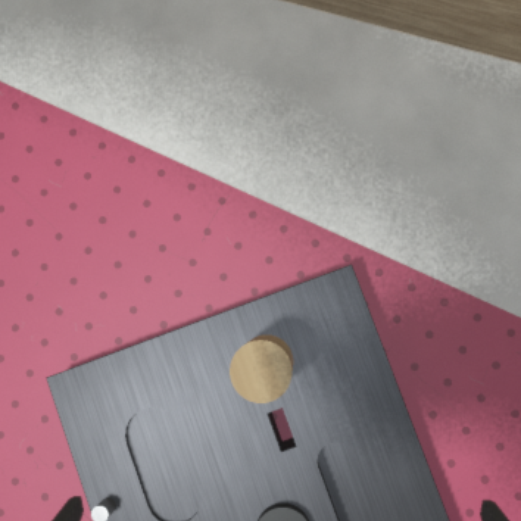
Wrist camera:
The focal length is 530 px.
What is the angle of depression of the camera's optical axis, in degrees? 84 deg
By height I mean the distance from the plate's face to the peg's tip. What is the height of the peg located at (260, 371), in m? 0.042m
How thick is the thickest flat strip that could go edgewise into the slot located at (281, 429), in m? 0.009m
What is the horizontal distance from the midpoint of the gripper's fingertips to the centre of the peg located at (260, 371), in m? 0.021m
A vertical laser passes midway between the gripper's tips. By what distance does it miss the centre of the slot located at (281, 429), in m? 0.020m
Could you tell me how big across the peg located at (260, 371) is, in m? 0.029m
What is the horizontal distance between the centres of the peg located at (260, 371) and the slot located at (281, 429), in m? 0.037m
